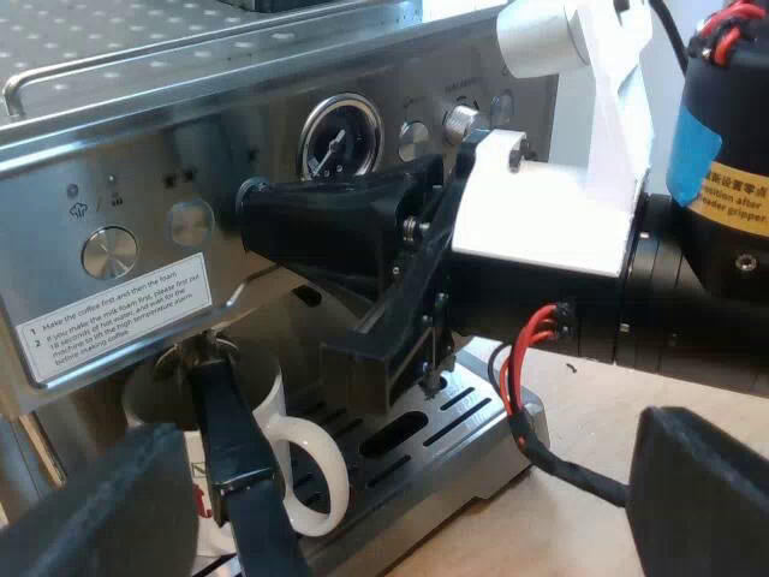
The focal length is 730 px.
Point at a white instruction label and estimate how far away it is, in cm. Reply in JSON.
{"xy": [87, 329], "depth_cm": 25.7}
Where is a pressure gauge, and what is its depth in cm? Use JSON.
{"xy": [340, 143], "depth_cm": 30.6}
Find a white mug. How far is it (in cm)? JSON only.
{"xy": [156, 396], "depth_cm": 37.0}
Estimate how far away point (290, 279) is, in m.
0.315
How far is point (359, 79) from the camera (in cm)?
29.6
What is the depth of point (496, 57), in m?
0.345
